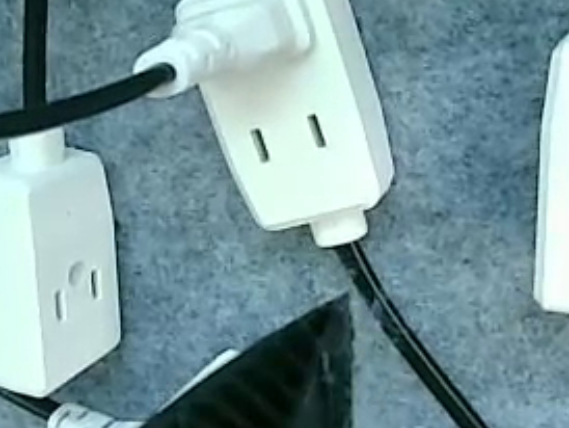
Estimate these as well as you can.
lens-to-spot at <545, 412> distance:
201 mm
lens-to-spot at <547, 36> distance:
175 mm
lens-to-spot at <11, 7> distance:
207 mm
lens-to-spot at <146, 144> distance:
208 mm
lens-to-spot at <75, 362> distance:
208 mm
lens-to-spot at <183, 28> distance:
154 mm
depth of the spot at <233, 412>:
108 mm
